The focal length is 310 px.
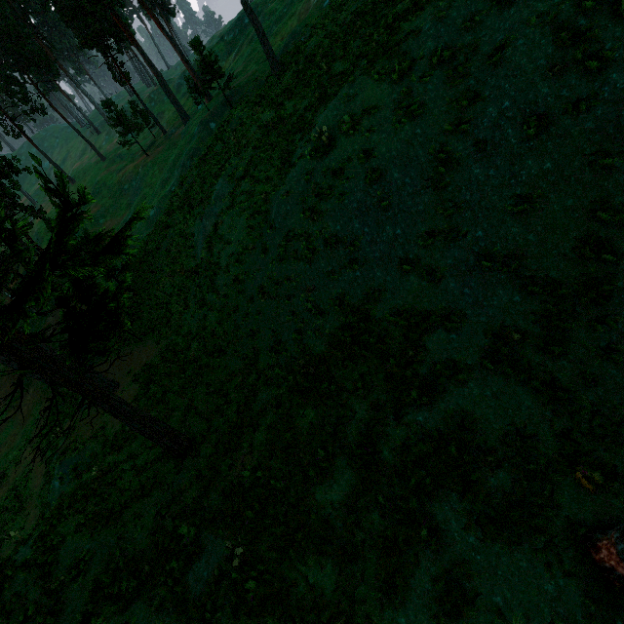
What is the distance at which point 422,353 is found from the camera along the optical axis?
9266 millimetres

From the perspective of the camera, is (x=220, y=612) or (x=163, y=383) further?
(x=163, y=383)

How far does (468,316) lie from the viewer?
29.8ft

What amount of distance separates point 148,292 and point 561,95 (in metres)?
30.7

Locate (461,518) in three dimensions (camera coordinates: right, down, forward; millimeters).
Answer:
(3189, 4394, 6648)

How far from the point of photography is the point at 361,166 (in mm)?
11727

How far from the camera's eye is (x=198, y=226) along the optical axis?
26.6m

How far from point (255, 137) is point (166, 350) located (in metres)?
16.4

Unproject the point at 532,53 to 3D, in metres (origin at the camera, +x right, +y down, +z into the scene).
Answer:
(5.79, -6.79, 8.18)

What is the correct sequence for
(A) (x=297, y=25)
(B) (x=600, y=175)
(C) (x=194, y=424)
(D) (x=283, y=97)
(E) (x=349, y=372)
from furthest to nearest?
(A) (x=297, y=25) > (D) (x=283, y=97) > (C) (x=194, y=424) > (E) (x=349, y=372) > (B) (x=600, y=175)

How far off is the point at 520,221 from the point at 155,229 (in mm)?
33515

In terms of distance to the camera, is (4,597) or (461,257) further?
(4,597)

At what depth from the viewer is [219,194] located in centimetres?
2380

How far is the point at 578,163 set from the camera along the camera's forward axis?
7633mm

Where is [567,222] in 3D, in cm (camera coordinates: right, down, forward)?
(641, -224, 782)

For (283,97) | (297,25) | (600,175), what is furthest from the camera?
(297,25)

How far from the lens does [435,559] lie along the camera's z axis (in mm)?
6387

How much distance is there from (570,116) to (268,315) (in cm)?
1225

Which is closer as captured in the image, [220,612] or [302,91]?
[220,612]

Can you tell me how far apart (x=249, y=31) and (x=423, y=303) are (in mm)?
59695

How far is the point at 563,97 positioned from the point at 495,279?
4.66 metres

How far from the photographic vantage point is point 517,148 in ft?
27.7

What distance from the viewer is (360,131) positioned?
1214 cm
